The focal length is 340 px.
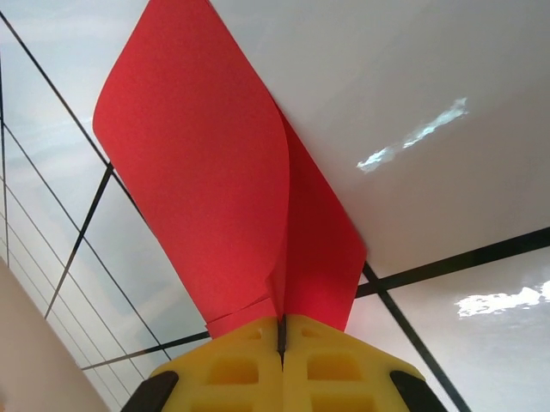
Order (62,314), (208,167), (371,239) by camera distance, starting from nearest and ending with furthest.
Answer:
(371,239) → (208,167) → (62,314)

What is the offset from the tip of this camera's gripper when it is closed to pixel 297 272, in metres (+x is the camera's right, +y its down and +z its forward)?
(0.005, -0.014, 0.018)

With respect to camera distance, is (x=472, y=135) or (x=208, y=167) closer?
(x=472, y=135)

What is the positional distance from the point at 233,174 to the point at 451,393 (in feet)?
0.313

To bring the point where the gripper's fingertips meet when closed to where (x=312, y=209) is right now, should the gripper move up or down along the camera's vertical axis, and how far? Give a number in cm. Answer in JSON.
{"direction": "up", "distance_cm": 3.4}

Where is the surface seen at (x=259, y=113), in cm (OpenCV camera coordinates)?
(-0.4, -2.7, 9.7)

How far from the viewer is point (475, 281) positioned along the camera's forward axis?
0.266 ft

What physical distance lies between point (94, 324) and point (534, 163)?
387mm

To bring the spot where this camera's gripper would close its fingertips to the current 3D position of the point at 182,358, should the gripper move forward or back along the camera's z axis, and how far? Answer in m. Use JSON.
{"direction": "back", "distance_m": 0.025}

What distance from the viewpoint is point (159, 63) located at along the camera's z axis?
113 millimetres

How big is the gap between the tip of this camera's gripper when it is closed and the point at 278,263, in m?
0.029

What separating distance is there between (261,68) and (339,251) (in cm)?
5.8

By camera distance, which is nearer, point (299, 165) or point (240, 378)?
point (240, 378)

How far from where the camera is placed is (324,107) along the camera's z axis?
0.280 feet

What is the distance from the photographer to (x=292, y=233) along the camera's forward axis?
109 millimetres

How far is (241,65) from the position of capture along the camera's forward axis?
9.4cm

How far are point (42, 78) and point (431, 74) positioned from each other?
0.190 metres

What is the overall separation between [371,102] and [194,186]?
0.076 meters

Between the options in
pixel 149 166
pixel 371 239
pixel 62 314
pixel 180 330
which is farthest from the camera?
pixel 62 314

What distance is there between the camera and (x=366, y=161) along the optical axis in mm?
85

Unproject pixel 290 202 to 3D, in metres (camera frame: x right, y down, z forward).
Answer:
(0.005, -0.002, 0.105)

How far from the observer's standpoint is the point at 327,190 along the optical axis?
9.5 cm

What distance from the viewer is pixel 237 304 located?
0.480 feet

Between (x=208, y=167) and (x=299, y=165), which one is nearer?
(x=299, y=165)

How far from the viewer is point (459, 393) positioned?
0.099 metres

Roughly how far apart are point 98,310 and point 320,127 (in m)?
0.306

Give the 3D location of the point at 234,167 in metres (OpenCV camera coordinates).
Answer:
(-0.013, -0.014, 0.112)
